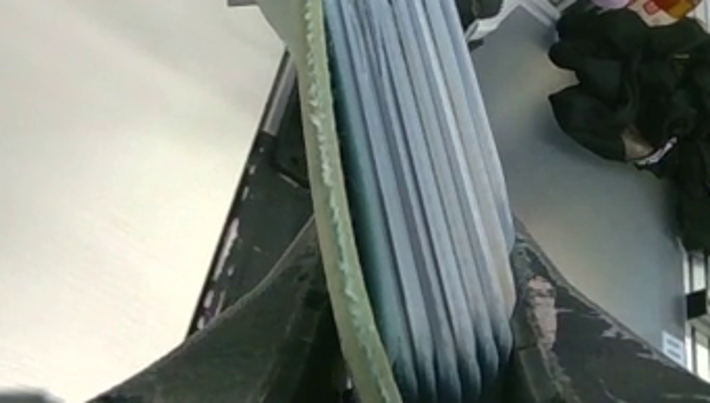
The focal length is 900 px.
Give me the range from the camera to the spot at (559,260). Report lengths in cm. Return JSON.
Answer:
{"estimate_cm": 82.4}
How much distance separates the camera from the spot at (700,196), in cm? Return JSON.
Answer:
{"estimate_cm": 95.3}
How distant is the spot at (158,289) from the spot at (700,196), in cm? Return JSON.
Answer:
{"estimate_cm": 62.6}
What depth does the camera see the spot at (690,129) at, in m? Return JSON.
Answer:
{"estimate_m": 0.941}
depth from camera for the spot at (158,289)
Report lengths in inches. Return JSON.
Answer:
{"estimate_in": 22.6}
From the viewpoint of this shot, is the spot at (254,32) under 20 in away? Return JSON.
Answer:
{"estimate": false}
